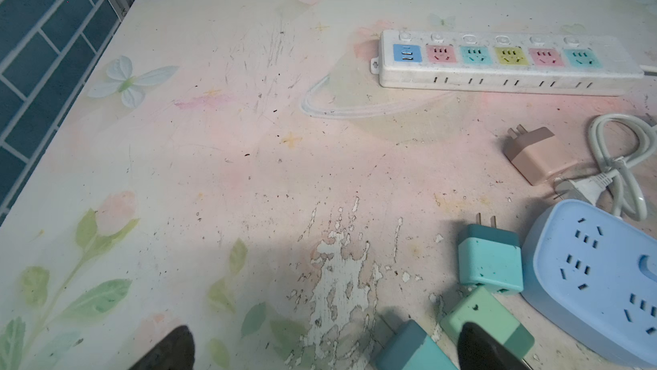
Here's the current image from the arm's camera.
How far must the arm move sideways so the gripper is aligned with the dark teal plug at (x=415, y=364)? 6.0 centimetres to the right
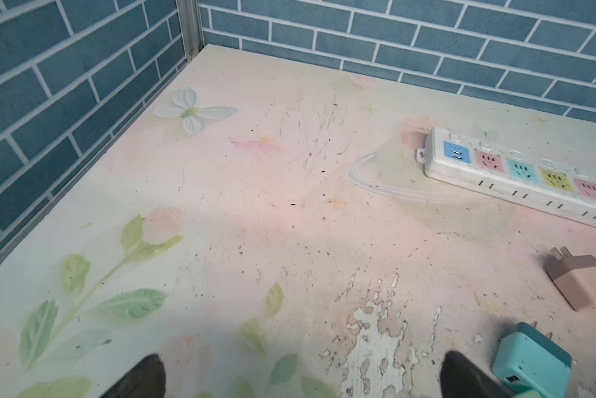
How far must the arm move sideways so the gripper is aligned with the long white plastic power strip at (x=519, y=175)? 27.4 centimetres to the right
